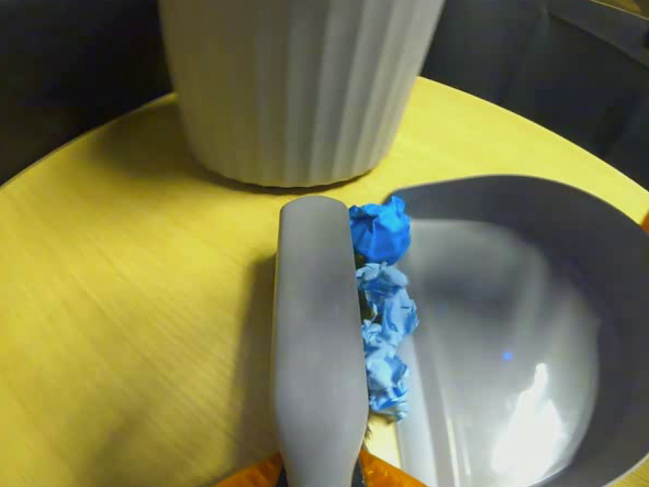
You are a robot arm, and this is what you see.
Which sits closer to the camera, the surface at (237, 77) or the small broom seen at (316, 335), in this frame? The small broom seen at (316, 335)
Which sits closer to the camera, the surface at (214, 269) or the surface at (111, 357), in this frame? The surface at (111, 357)
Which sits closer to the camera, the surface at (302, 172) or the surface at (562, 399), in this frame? The surface at (562, 399)
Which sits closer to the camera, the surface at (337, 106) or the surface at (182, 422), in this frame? The surface at (182, 422)
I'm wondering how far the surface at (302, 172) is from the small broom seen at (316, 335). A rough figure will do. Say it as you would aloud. Fifteen centimetres
